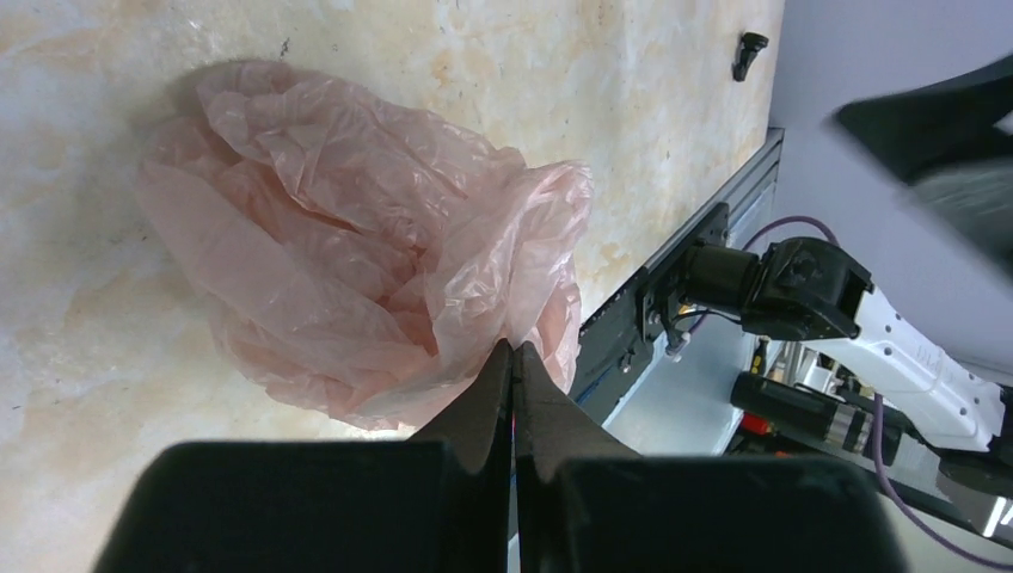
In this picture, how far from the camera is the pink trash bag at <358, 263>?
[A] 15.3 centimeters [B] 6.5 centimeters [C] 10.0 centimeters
[A] 15.3 centimeters
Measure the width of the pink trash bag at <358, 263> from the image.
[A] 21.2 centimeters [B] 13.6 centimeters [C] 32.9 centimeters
[B] 13.6 centimeters
